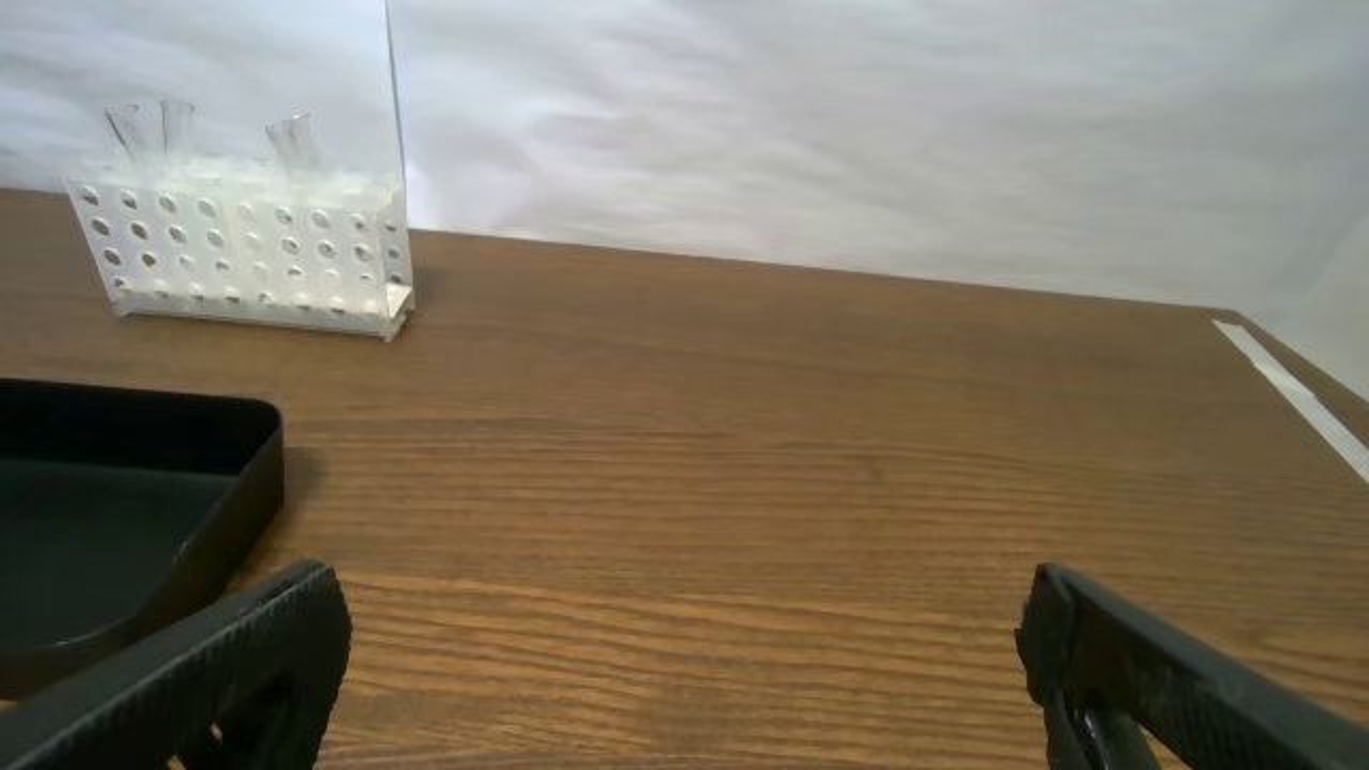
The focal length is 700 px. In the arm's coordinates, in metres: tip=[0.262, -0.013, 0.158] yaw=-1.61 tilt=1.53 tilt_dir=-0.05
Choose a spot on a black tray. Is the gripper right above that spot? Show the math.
Black tray: pixel (140, 469)
Spot straight below the gripper: below the image
Gap right in the image ≈ -0.250 m
Gap up in the image ≈ 0.194 m
Image right, in the arm's axes = (cos(yaw), sin(yaw)) = (cos(-1.61), sin(-1.61)) = (-0.039, -0.999)
Image up, in the arm's axes = (-sin(yaw), cos(yaw)) = (0.999, -0.039)
Move = gap right × image right + gap up × image up = -0.250 × (-0.039, -0.999) + 0.194 × (0.999, -0.039) = (0.204, 0.242) m
Target = tip + move = (0.262, -0.013) + (0.204, 0.242) = (0.466, 0.229) m
Length of the move = √(0.204² + 0.242²) = 0.317 m
Lined up (within 0.02 m)? 0.317 ≥ 0.02, so no
